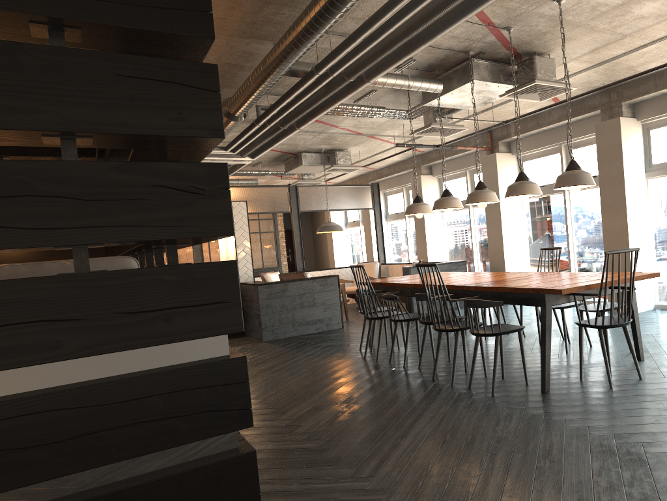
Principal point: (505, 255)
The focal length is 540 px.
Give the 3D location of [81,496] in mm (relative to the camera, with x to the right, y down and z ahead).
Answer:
(-1467, 834, 1880)

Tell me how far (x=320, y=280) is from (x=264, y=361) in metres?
2.12

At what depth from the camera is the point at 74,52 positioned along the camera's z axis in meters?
1.86

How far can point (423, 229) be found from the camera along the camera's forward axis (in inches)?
467

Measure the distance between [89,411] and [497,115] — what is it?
7293mm

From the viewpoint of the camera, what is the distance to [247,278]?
863cm

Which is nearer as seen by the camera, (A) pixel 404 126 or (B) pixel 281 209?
(A) pixel 404 126

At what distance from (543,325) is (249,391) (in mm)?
2354

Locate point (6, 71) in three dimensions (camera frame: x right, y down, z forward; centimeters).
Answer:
(-162, -60, 176)

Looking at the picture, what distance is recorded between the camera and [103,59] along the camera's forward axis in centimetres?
191

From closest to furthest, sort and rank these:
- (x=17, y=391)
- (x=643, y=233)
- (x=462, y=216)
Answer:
1. (x=17, y=391)
2. (x=643, y=233)
3. (x=462, y=216)

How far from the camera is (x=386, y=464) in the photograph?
301cm

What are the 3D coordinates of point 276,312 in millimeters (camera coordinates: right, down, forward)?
(-3284, 805, 7781)

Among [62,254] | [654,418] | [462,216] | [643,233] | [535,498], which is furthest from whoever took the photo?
[462,216]

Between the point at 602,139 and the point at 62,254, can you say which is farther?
the point at 602,139

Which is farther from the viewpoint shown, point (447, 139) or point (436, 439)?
point (447, 139)

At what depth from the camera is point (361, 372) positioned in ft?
17.4

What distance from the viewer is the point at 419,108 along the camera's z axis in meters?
6.90

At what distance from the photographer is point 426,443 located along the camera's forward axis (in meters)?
3.27

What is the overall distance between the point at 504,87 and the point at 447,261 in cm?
438

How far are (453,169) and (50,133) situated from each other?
9562mm

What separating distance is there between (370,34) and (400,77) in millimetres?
1611

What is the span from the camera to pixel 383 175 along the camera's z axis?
1326cm
